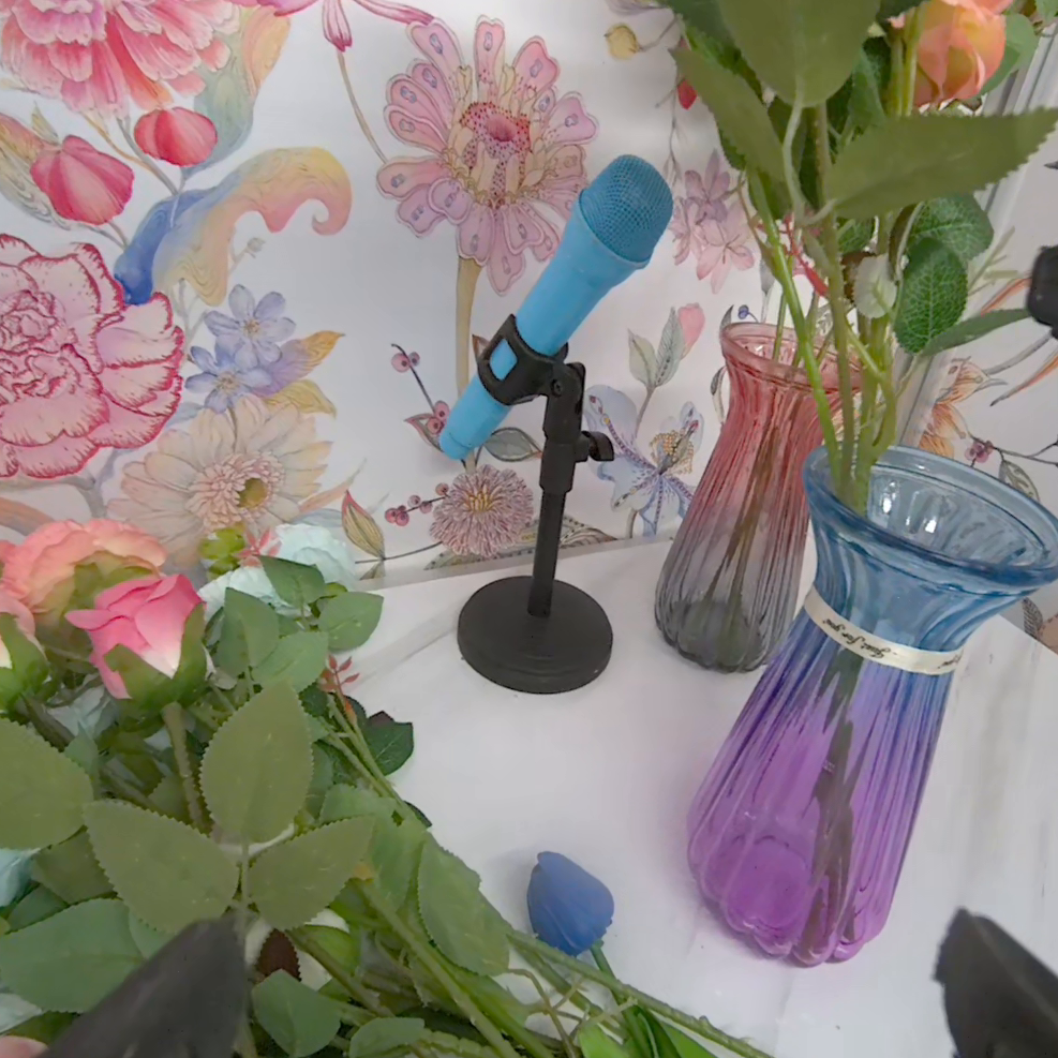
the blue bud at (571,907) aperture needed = 39 millimetres
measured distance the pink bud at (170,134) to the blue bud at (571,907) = 427 millimetres
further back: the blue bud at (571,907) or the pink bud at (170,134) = the pink bud
